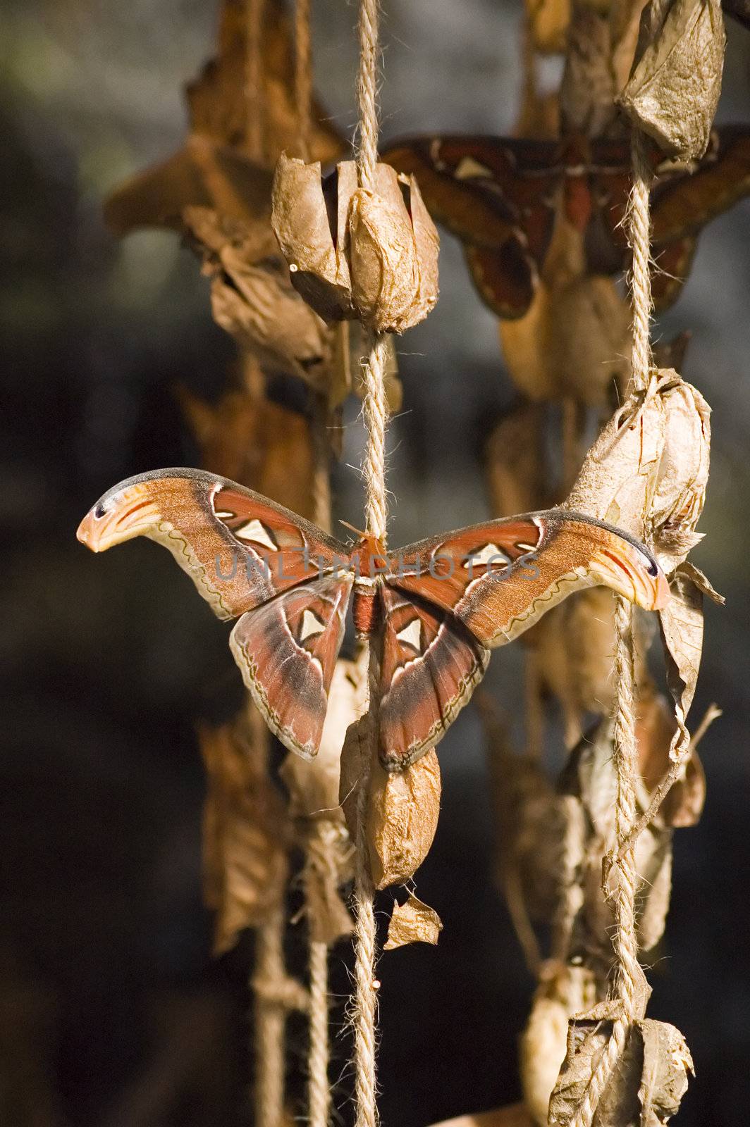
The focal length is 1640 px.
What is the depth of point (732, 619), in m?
0.80
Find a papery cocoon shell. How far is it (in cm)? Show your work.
Location: (358, 244)
Endpoints: (276, 167), (428, 311)
Span in pixels = √((428 − 276)² + (311 − 167)²) = 209 px
Actual span ≈ 6.6 cm
Distance = focal length × actual span ÷ span in pixels = 1640 × 6.6 ÷ 209 = 51.8 cm
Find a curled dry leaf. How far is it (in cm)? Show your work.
Location: (242, 827)
Endpoints: (235, 942), (248, 701)
Span in pixels = √((248 − 235)² + (942 − 701)²) = 241 px
Actual span ≈ 10.8 cm
Distance = focal length × actual span ÷ span in pixels = 1640 × 10.8 ÷ 241 = 73.5 cm
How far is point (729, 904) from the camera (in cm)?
78.7
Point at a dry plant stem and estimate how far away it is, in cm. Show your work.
Location: (669, 780)
Endpoints: (618, 859), (716, 706)
Span in pixels = √((716 − 618)² + (859 − 706)²) = 182 px
Actual span ≈ 5.8 cm
Distance = focal length × actual span ÷ span in pixels = 1640 × 5.8 ÷ 182 = 52.3 cm
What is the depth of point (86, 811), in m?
0.82
